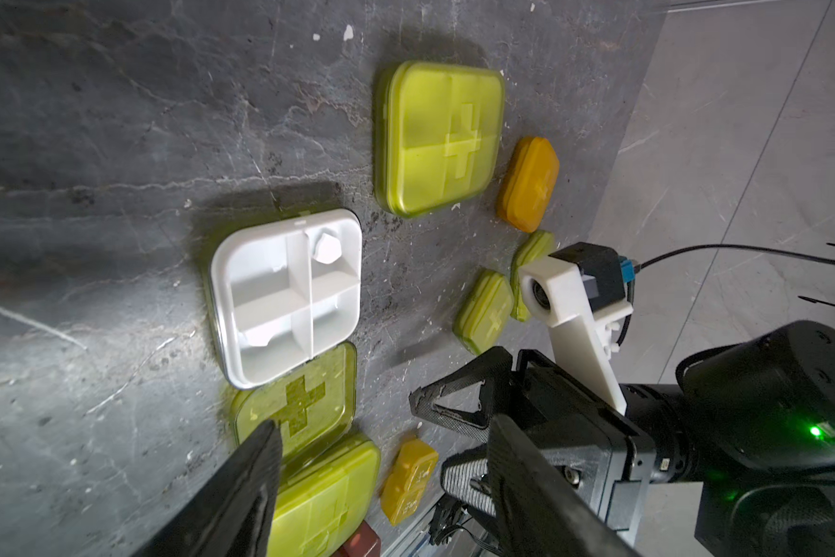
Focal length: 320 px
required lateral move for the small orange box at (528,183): right
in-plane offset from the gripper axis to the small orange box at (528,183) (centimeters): 12 to the right and 2 up
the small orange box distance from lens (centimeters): 27
